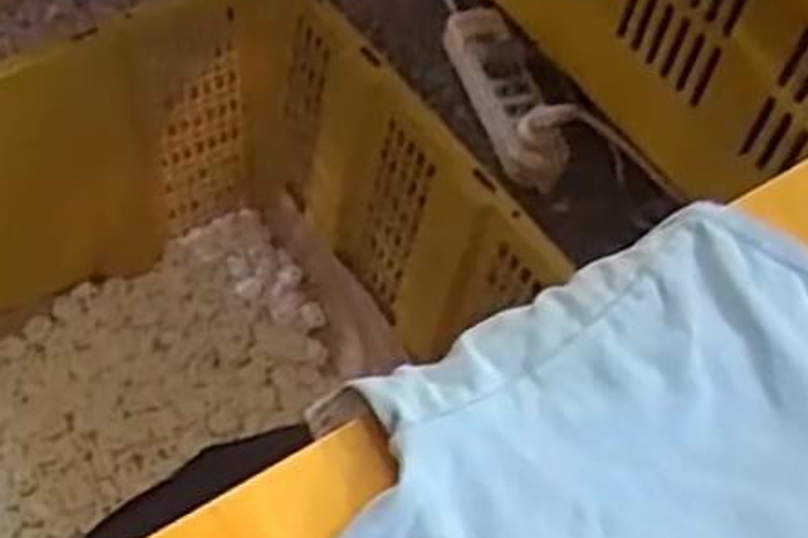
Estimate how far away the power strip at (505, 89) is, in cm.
108.7
